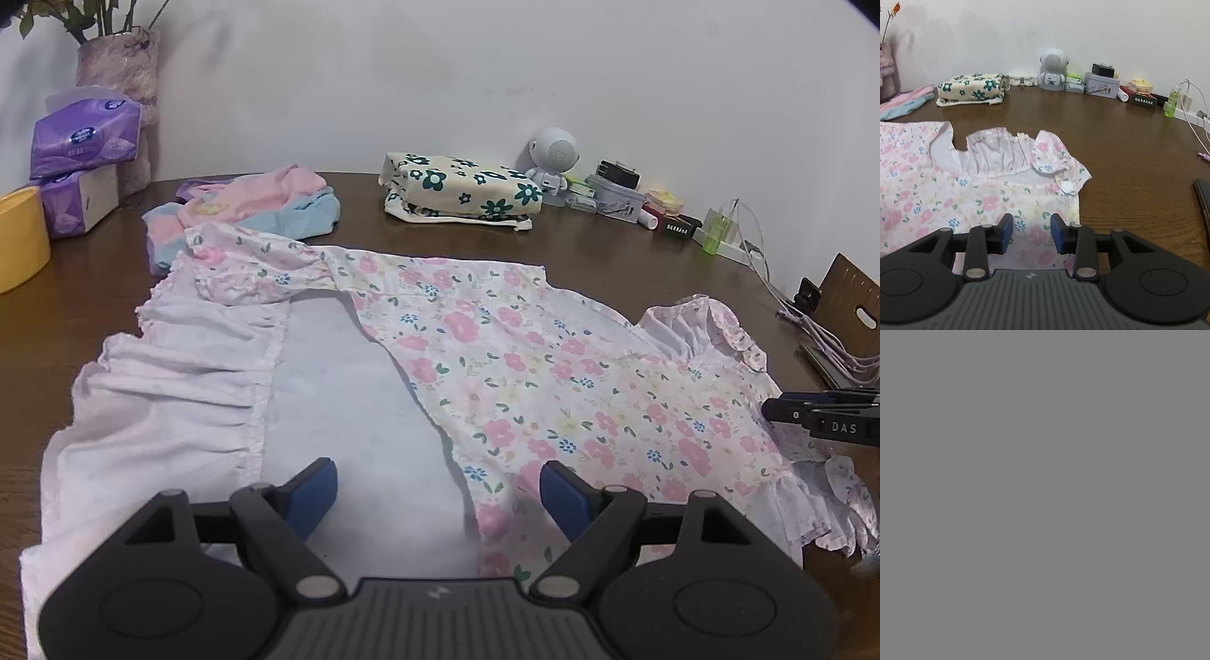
* **the table at (1120,157) depth (millimeters):** 279
* **d(the point at (917,164), the table at (1120,157)) (millimeters):** 302
* **distance from the point at (1157,127) to the point at (1091,136) (millimeters):** 224
